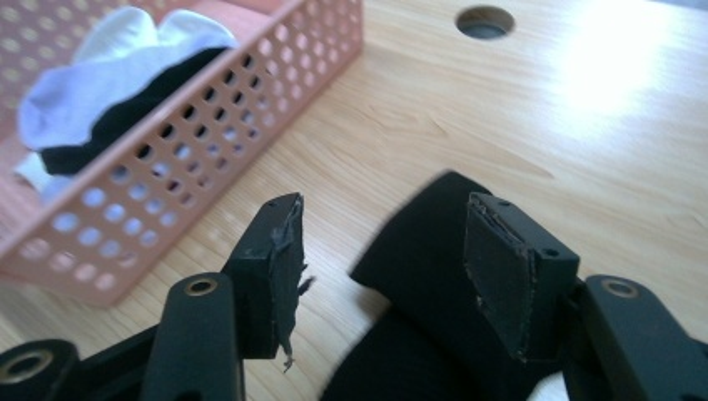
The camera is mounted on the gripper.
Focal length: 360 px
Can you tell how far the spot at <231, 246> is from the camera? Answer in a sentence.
That's 22.3 cm.
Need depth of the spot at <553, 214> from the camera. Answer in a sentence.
I'd estimate 21.4 cm.
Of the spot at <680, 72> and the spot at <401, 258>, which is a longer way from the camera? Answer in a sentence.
The spot at <680, 72> is the farther one.
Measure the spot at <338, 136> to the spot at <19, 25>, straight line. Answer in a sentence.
It's about 25.1 cm.
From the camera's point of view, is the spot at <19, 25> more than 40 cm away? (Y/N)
N
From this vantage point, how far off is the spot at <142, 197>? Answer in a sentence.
Its depth is about 18.8 cm.
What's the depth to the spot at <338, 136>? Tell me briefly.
Around 26.2 cm.
